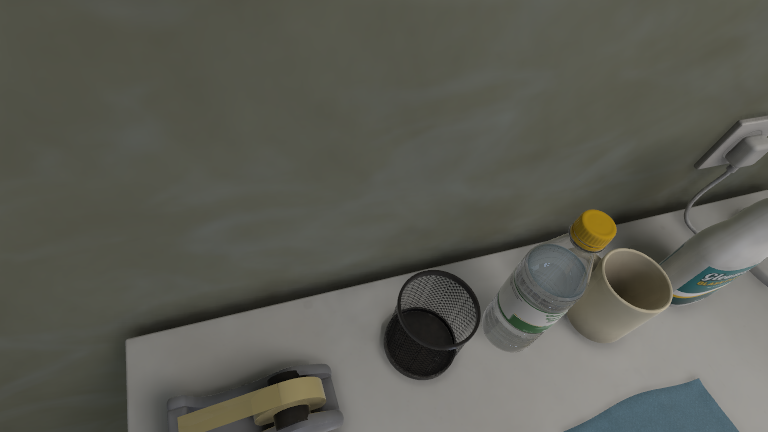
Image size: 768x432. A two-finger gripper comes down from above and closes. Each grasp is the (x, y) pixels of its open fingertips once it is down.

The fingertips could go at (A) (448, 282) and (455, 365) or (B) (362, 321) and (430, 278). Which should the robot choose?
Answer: A

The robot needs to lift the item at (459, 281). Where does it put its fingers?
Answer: [[393, 298], [471, 343]]

